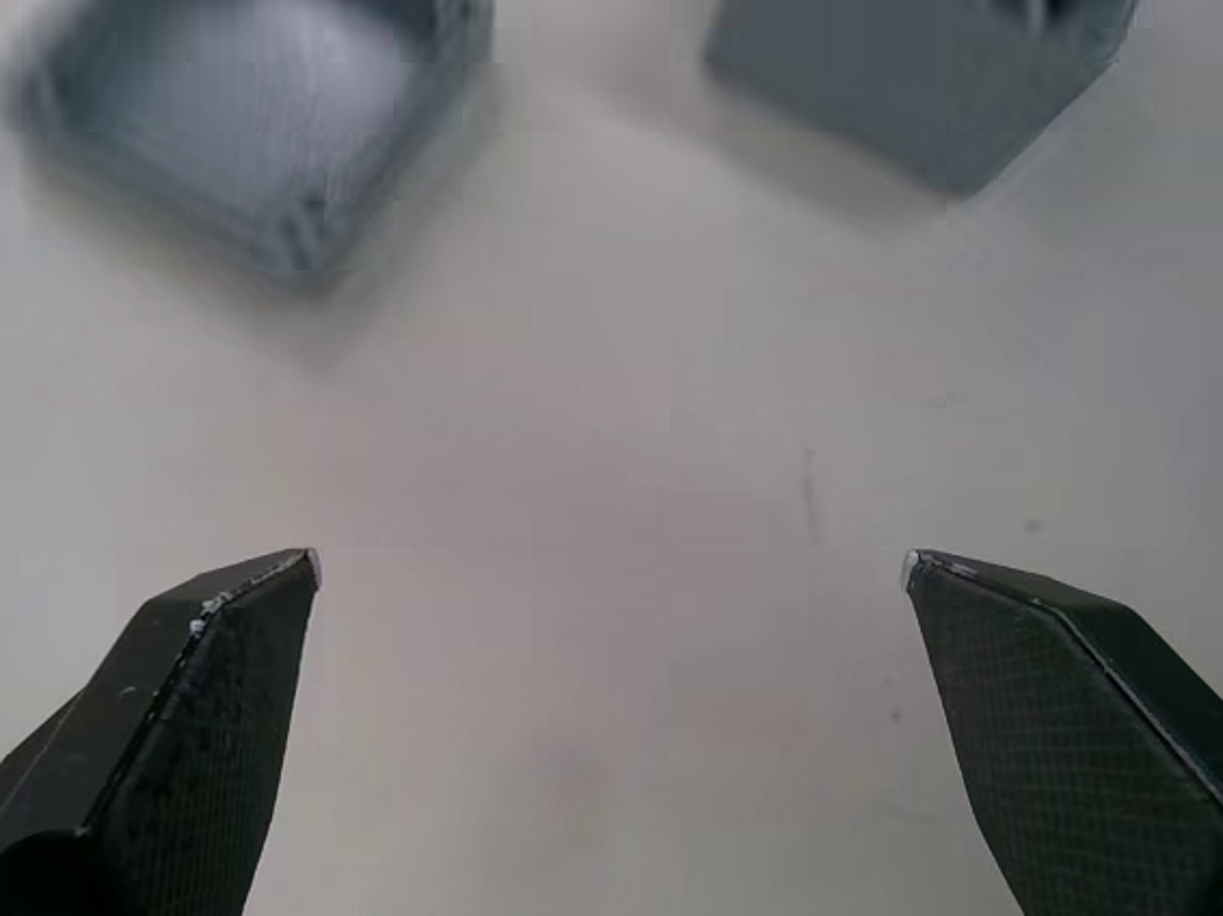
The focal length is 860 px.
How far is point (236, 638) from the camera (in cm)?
7.6
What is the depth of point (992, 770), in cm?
8.3
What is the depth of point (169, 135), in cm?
17.8
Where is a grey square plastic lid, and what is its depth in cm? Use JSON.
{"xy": [264, 113], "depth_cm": 18.2}
